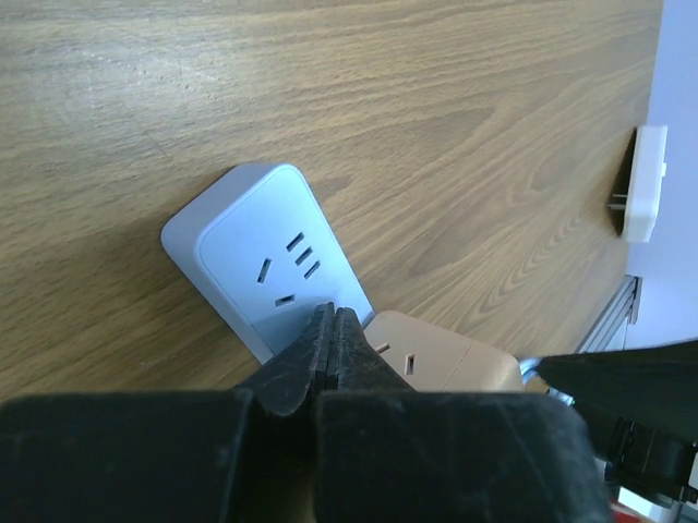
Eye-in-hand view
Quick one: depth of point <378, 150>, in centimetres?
That's 19.7 cm.
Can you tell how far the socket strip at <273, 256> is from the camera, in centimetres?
13.0 cm or so.
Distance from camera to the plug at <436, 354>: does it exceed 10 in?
No
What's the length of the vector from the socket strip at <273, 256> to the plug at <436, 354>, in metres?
I get 0.063 m.
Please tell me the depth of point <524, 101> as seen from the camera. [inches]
About 11.6 in.
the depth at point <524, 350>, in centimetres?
Close to 39.3 cm.
